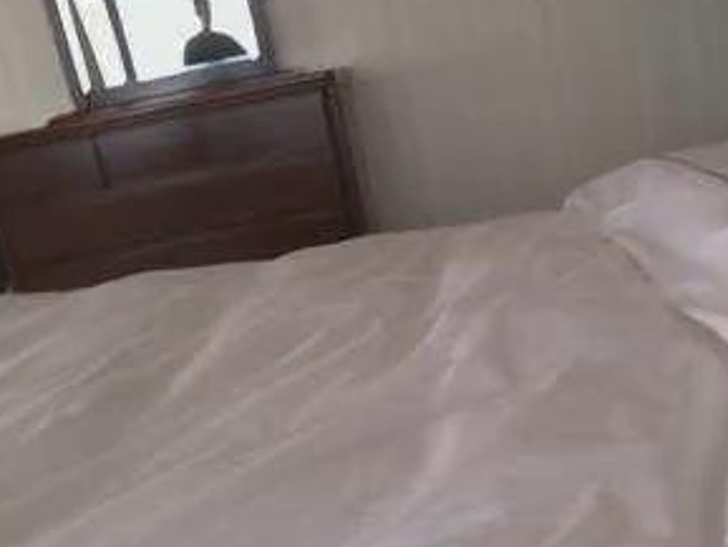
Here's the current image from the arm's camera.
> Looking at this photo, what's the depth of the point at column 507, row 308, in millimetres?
968 mm
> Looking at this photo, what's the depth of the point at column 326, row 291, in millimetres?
1249 mm
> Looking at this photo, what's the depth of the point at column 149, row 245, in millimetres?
3210 mm
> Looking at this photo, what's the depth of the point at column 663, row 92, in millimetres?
3489 mm
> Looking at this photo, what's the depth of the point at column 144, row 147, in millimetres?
3146 mm
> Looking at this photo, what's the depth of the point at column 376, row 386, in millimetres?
869 mm
